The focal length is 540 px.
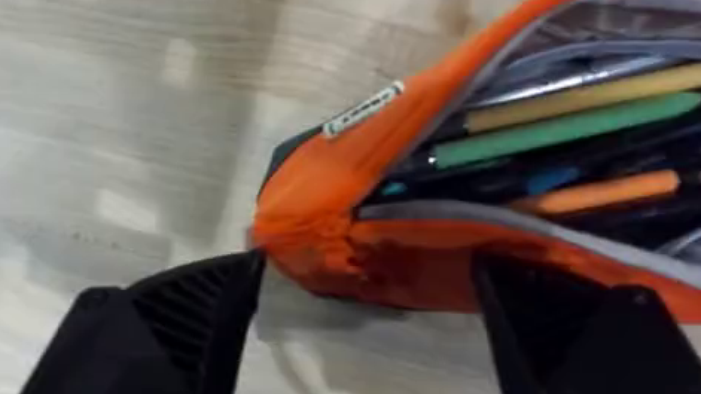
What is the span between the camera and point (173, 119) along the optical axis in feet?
0.902

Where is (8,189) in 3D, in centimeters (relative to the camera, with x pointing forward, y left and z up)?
(28.7, 17.8, 0.4)

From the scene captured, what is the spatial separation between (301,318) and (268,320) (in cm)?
1.7

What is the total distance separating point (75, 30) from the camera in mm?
276

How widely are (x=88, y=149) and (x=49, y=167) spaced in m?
0.023

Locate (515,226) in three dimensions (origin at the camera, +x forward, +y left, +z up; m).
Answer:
(0.192, -0.059, -0.011)

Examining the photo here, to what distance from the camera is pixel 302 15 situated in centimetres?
26.4

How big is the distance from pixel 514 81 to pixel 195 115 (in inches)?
6.00

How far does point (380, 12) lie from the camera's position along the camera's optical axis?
26.0 cm

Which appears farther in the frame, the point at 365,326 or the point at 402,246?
the point at 365,326

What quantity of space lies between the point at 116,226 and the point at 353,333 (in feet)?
0.438

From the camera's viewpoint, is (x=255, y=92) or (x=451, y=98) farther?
(x=255, y=92)

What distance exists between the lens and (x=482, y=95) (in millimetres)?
226

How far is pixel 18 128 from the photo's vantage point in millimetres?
283

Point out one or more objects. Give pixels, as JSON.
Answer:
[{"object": "bag", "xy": [505, 211]}]

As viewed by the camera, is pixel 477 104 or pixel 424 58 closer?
pixel 477 104

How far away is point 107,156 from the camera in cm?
28.0

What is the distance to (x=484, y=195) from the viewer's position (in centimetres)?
21.9
